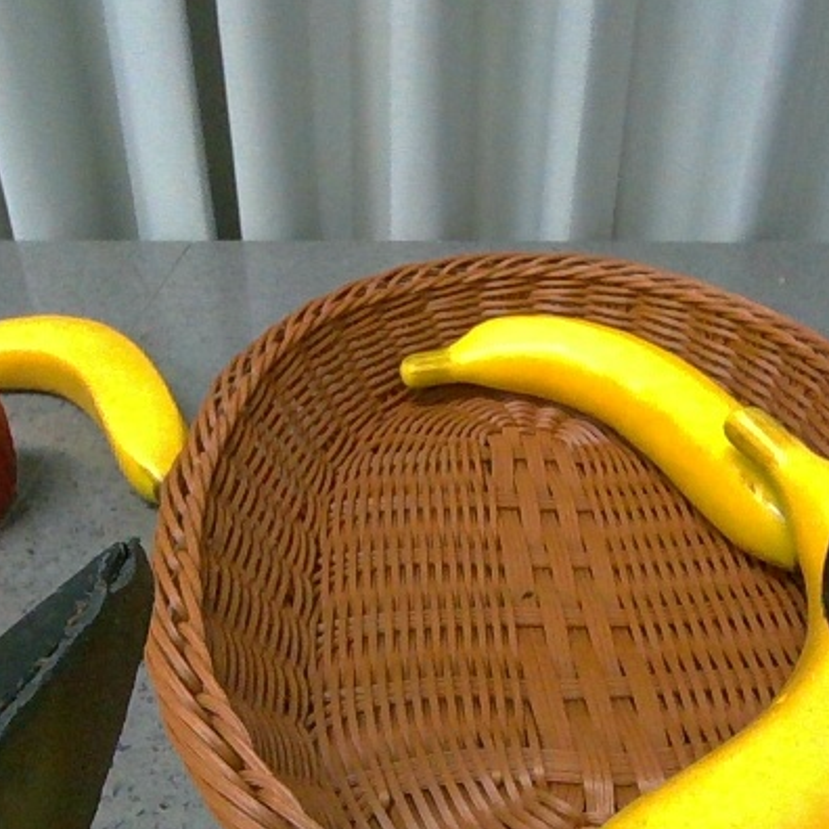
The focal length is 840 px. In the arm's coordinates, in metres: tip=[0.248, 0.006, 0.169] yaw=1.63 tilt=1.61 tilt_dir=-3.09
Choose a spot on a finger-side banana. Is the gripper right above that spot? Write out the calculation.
Finger-side banana: pixel (771, 735)
Spot straight below the gripper: below the picture
Gap right in the picture ~ 0.080 m
Gap up in the picture ~ 0.057 m
Picture right, in the arm's axes = (cos(yaw), sin(yaw)) = (cos(1.63), sin(1.63)) = (-0.059, 0.998)
Picture up, in the arm's axes = (-sin(yaw), cos(yaw)) = (-0.998, -0.059)
Move = gap right * picture right + gap up * picture up = 0.080 * (-0.059, 0.998) + 0.057 * (-0.998, -0.059) = (-0.062, 0.076) m
Goal = tip + move = (0.248, 0.006) + (-0.062, 0.076) = (0.186, 0.082) m
Distance to move = sqrt((-0.062)**2 + 0.076**2) = 0.098 m
Lined up (within 0.02 m)? 0.098 >= 0.02, so no
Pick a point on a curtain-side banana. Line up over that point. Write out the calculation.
Curtain-side banana: pixel (626, 394)
Spot straight below the gripper: below the picture
Gap right in the picture ~ 0.088 m
Gap up in the picture ~ 0.232 m
Picture right, in the arm's axes = (cos(yaw), sin(yaw)) = (cos(1.63), sin(1.63)) = (-0.059, 0.998)
Picture up, in the arm's axes = (-sin(yaw), cos(yaw)) = (-0.998, -0.059)
Move = gap right * picture right + gap up * picture up = 0.088 * (-0.059, 0.998) + 0.232 * (-0.998, -0.059) = (-0.237, 0.074) m
Goal = tip + move = (0.248, 0.006) + (-0.237, 0.074) = (0.011, 0.080) m
Distance to move = sqrt((-0.237)**2 + 0.074**2) = 0.248 m
Lined up before moving (within 0.02 m)? 0.248 >= 0.02, so no
